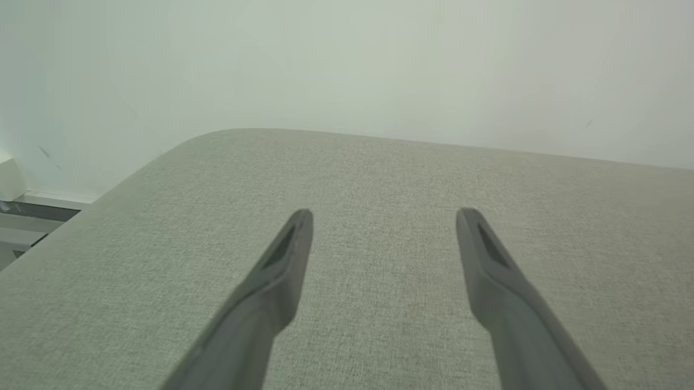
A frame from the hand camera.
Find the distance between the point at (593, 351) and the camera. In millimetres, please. 186
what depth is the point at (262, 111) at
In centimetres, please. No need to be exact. 65
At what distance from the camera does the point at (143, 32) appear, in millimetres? 620
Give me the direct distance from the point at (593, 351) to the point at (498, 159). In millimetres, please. 247
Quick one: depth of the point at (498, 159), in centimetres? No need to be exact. 39
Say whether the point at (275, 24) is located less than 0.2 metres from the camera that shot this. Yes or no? no
